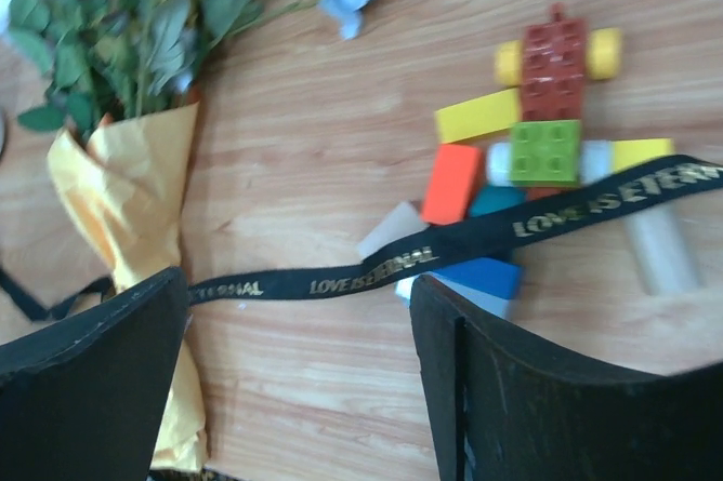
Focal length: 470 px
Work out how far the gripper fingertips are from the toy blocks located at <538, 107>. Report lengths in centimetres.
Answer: The fingertips are 18.9 cm from the toy blocks located at <538, 107>.
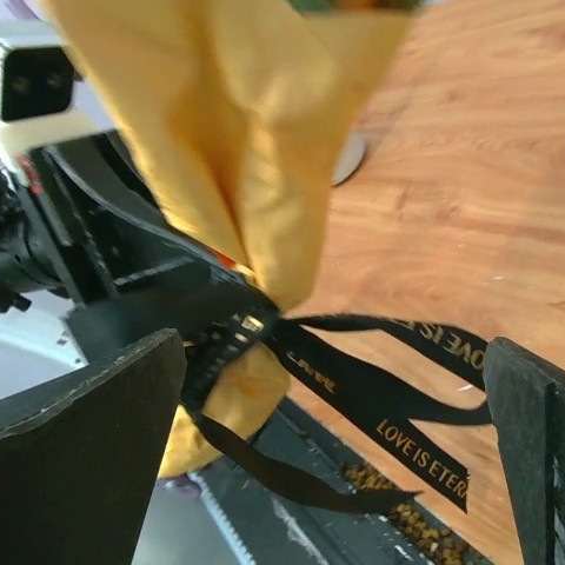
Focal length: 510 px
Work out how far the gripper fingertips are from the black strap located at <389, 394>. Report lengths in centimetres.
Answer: The fingertips are 14.0 cm from the black strap located at <389, 394>.
